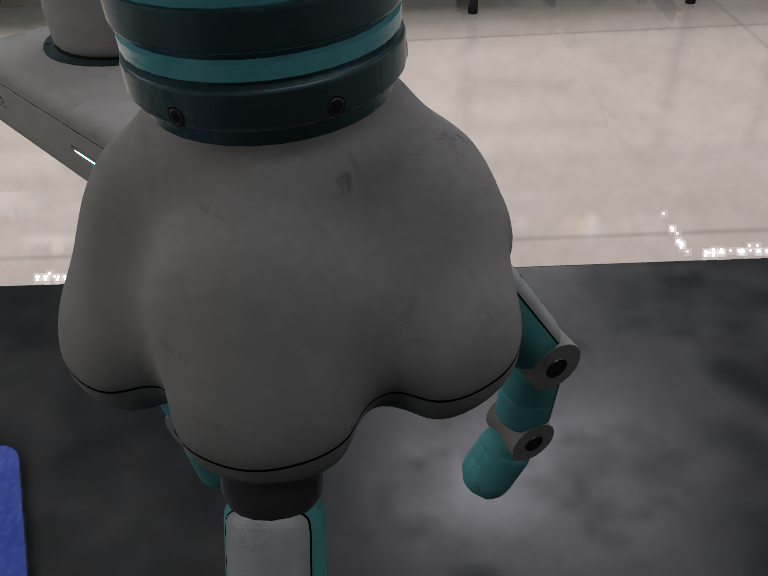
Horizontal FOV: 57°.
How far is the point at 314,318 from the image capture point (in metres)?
0.138

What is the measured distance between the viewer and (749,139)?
2349mm

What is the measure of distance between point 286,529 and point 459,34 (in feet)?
10.948

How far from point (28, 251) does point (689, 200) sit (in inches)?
75.46

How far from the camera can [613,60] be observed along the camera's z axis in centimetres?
292.4

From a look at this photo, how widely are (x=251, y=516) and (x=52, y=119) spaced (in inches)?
22.00

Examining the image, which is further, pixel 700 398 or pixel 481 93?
pixel 481 93

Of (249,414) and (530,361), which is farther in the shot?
(530,361)

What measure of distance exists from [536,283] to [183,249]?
35.1 cm

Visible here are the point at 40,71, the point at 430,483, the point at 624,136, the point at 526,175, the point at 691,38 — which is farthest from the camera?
the point at 691,38

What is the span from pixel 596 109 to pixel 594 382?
7.825 ft

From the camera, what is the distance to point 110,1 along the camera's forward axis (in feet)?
0.416

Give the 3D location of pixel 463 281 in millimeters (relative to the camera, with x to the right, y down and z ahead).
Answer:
(17, -1, 154)

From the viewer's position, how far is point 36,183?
2336 mm

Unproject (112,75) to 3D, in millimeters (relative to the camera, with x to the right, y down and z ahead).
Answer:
(-240, -188, 629)

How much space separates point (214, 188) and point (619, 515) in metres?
0.267

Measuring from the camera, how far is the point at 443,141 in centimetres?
15.7

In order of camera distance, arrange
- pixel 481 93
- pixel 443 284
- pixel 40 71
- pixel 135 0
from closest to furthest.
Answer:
1. pixel 135 0
2. pixel 443 284
3. pixel 40 71
4. pixel 481 93

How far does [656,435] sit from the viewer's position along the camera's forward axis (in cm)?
36.2

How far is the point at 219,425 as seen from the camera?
141mm

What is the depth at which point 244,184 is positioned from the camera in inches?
5.38

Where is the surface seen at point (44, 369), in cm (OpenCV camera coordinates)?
(-20.1, 4.8, 42.0)

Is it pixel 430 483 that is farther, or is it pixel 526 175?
pixel 526 175
